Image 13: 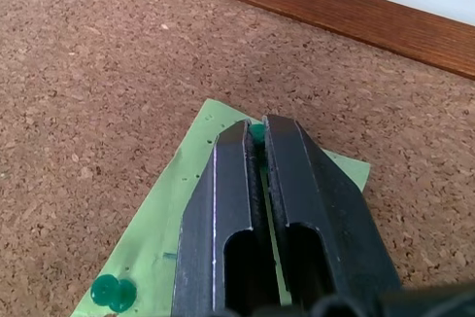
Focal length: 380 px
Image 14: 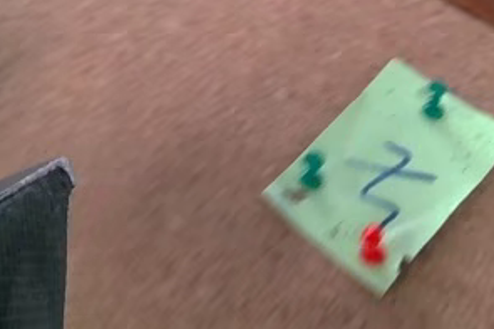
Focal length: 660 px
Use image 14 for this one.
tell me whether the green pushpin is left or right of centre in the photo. Right
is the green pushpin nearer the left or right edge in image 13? Left
